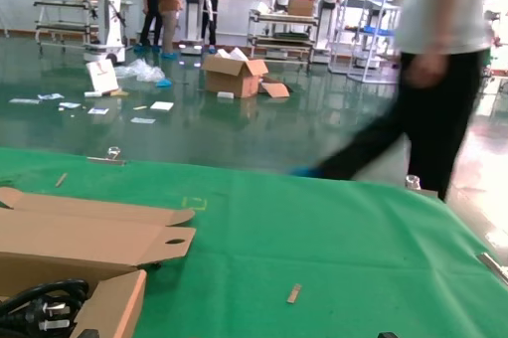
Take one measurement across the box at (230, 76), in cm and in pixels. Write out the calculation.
True span ≈ 56.9 cm
Edge pixels: (206, 74), (258, 79)
Span in the image = √((258 − 206)² + (79 − 74)²) = 52 px
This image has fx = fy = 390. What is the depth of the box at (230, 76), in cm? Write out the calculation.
Distance = focal length × true span ÷ span in the image = 390 × 56.9 ÷ 52 = 426.8 cm
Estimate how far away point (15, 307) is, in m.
0.357
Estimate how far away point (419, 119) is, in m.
1.352
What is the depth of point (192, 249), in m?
0.513
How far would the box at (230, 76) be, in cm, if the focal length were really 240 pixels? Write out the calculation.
Distance = focal length × true span ÷ span in the image = 240 × 56.9 ÷ 52 = 262.6 cm
